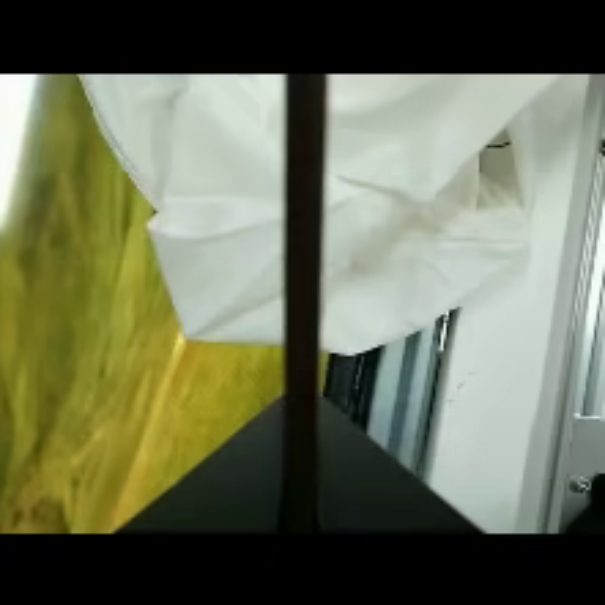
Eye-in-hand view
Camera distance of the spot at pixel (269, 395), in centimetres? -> The spot at pixel (269, 395) sits about 41.3 centimetres away.
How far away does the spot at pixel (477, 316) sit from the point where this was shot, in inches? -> It's about 16.4 inches away.
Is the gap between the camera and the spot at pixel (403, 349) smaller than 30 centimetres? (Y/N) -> N.
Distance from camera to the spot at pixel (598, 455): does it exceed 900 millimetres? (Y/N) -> N.
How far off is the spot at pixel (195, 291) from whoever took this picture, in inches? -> Roughly 14.2 inches.
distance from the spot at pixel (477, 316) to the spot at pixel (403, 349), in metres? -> My estimate is 0.051 metres.
